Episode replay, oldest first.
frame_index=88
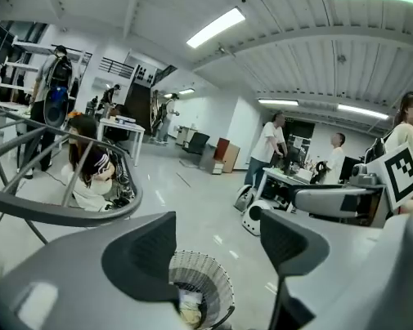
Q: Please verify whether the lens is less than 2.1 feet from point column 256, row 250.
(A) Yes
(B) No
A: B
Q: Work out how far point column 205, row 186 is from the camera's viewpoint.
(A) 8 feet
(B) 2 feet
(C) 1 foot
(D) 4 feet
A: A
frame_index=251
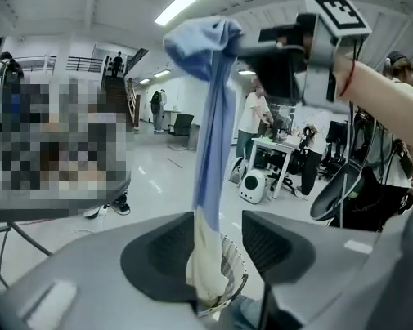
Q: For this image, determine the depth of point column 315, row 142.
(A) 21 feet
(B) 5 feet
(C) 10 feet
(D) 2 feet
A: B
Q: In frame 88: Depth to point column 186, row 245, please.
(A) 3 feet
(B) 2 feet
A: A
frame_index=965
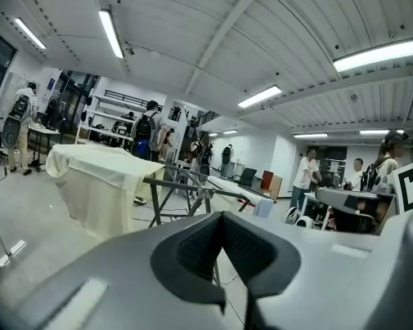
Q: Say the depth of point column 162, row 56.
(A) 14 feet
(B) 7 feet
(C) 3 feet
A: B
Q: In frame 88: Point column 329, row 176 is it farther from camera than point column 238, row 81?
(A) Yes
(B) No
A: B
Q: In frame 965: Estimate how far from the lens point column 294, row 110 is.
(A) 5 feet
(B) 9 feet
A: B
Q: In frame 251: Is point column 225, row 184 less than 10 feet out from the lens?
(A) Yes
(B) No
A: A
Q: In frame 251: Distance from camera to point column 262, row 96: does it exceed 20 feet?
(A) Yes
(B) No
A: B
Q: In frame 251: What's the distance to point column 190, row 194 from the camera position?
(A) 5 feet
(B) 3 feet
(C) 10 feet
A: A
